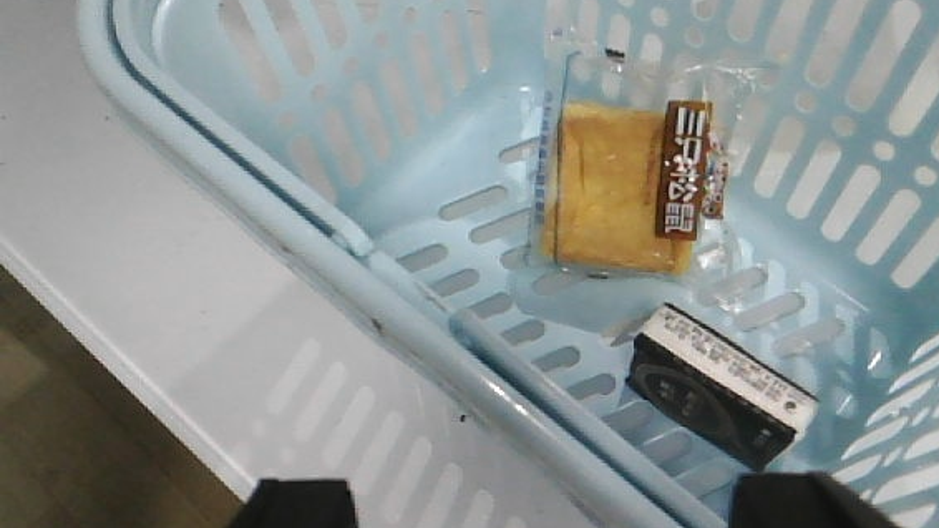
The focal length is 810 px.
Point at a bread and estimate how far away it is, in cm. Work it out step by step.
Location: (603, 211)
Edges: (614, 265), (631, 110)
Apparent size = √((631 − 614)² + (265 − 110)²) = 156 px
Physical size ≈ 6.9 cm
Depth = focal length × physical size / apparent size = 810 × 6.9 / 156 = 35.8 cm
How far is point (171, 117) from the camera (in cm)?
23.5
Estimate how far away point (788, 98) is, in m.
0.350
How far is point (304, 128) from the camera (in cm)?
35.7
